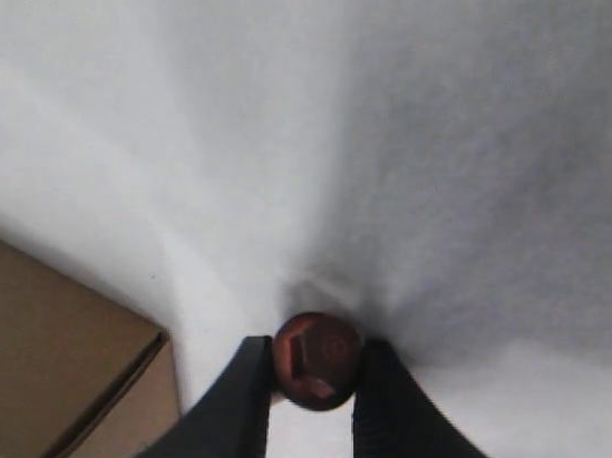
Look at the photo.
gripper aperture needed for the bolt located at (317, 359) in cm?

around 1.7 cm

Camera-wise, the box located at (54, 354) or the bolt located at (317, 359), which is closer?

the bolt

